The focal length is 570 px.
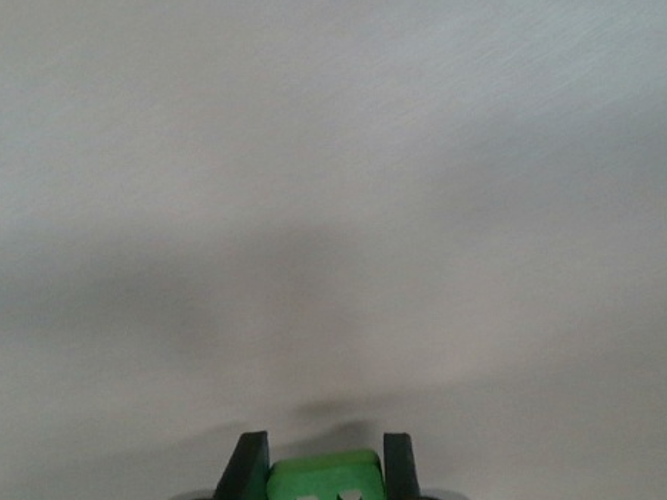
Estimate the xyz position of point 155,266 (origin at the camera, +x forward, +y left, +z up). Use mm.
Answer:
(167, 51, -5)

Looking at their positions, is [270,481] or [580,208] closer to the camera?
[270,481]

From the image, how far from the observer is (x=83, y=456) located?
17.5cm

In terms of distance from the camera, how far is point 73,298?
0.549ft

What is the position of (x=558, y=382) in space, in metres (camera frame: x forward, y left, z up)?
(0.176, -0.071, -0.042)

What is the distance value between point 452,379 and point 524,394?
2.4 cm

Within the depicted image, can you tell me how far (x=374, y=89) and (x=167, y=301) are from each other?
0.280 ft

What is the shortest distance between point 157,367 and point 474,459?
0.102m

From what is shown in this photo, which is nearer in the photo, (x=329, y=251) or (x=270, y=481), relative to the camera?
(x=270, y=481)

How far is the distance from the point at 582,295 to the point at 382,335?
6.3cm

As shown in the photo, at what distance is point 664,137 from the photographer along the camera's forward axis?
0.166 m

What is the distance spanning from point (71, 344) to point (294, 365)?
0.065m

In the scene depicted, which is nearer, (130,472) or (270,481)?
(270,481)

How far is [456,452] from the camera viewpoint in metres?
0.178

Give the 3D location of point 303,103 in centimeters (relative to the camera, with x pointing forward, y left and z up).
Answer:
(16.1, 0.8, 4.1)

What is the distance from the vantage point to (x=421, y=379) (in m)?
0.174

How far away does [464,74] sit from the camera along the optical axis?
16.1 cm

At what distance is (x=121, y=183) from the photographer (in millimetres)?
163

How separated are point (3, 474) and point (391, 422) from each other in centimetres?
11.8

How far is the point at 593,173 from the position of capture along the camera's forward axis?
16.7cm

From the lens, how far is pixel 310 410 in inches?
6.88
